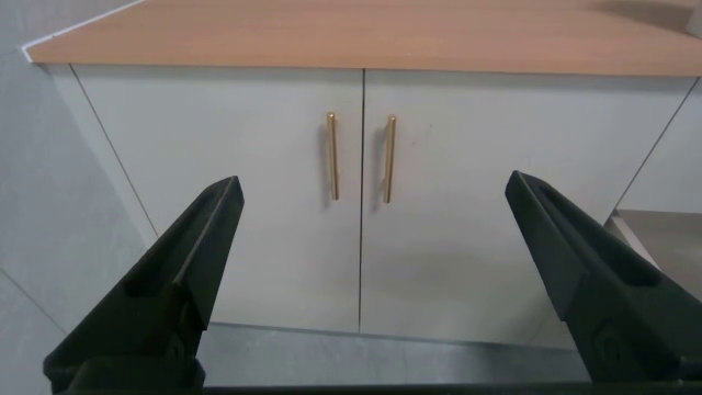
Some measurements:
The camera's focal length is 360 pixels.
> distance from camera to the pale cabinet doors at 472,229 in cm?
approximately 60.7 centimetres
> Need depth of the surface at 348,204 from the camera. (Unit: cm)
approximately 59.0 centimetres
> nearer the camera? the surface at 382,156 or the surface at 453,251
the surface at 382,156
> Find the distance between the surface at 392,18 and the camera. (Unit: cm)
approximately 59.0 centimetres
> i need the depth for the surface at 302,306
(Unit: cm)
approximately 79.8 centimetres
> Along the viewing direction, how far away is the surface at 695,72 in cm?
approximately 40.9 centimetres
